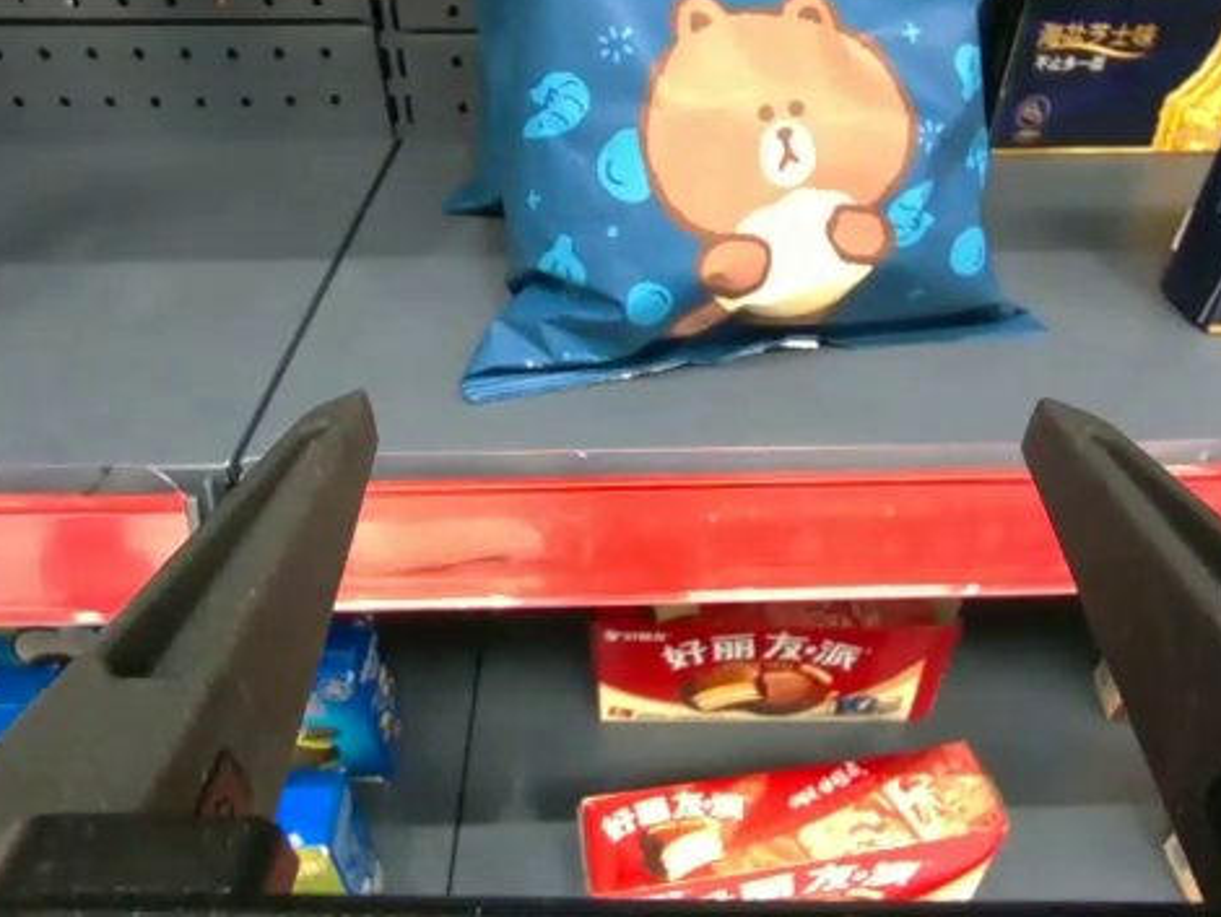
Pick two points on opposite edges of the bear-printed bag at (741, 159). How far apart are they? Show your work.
Actual span: about 22.1 cm
Edge pixels: (477, 194), (982, 129)
Span in the image = sqrt((982 - 477)^2 + (194 - 129)^2) = 509 px
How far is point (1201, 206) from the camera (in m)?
0.34
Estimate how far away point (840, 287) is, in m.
0.31
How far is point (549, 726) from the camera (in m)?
0.67
